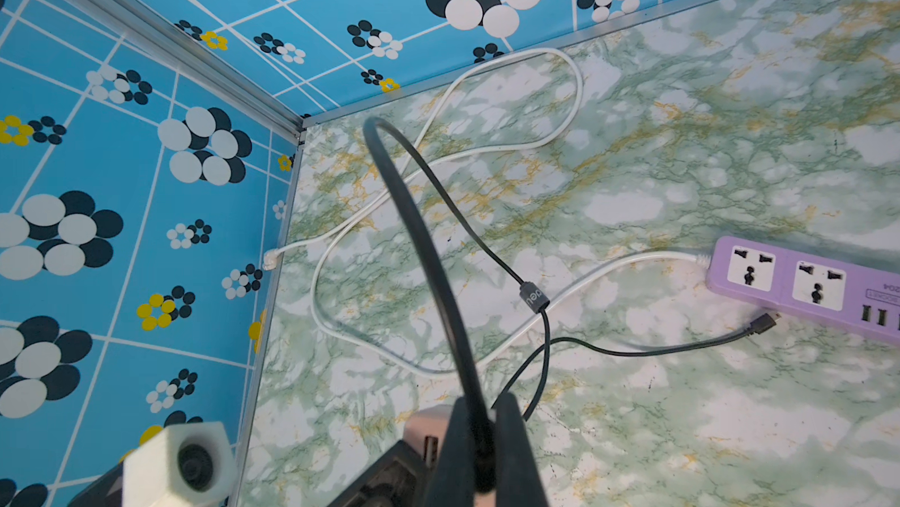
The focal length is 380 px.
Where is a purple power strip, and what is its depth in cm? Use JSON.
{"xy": [886, 306], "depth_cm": 30.6}
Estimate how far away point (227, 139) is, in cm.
66.2
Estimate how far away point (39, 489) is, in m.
0.414
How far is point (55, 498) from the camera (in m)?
0.421
